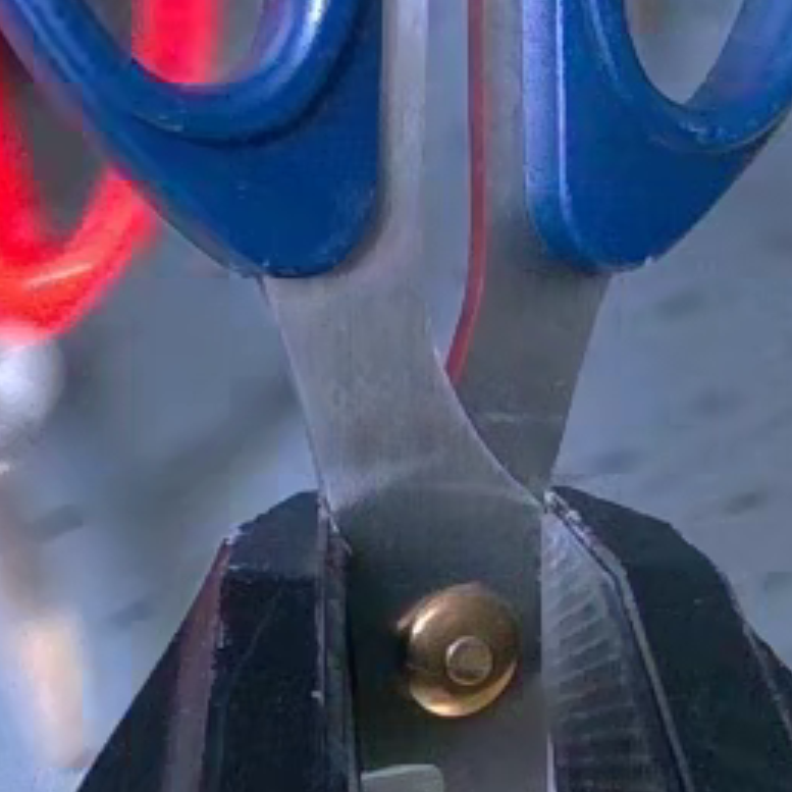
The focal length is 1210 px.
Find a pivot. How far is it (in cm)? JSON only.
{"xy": [454, 646], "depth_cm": 9.4}
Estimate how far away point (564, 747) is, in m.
0.090
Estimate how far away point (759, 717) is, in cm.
7.0
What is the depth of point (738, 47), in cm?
9.2
